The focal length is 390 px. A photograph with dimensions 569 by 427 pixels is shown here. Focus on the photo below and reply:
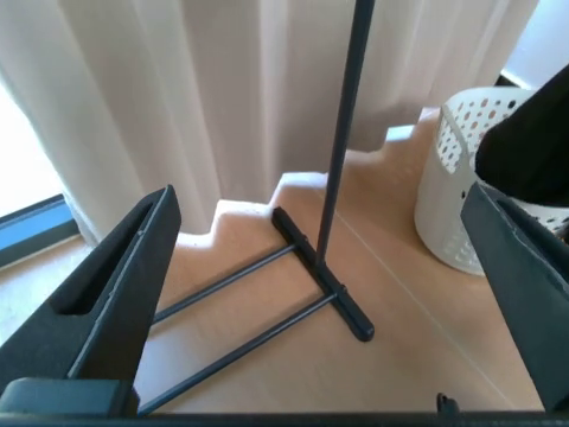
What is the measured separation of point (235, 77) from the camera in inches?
29.68

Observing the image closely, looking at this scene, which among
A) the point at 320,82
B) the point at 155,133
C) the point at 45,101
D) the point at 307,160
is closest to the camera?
the point at 45,101

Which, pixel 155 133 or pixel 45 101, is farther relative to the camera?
pixel 155 133

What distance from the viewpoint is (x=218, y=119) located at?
33.02 inches

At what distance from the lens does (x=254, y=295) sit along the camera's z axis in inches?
36.66

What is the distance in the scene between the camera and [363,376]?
82.1cm

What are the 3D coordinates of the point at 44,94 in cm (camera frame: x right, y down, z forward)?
(-34.3, -17.1, 56.1)

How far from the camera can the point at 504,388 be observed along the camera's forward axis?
0.805 m

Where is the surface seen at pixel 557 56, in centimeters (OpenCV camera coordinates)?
(85.3, -49.1, 118.1)

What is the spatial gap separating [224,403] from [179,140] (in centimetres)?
53.1

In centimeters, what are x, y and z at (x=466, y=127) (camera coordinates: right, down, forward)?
(47.3, -22.4, 99.5)

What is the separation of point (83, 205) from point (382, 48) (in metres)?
0.739

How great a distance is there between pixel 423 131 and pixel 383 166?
23.8 cm

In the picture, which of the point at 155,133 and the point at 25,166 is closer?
the point at 155,133

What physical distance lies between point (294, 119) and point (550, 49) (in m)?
0.882

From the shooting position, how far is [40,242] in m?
0.964

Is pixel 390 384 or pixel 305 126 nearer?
pixel 390 384

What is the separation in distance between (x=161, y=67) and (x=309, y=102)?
397 mm

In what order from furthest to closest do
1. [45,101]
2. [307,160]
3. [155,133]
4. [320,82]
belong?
1. [307,160]
2. [320,82]
3. [155,133]
4. [45,101]

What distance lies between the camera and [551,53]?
1190mm

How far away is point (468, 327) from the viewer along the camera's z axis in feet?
2.910

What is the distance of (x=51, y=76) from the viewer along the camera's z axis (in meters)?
0.561

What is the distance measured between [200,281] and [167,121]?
1.353 feet
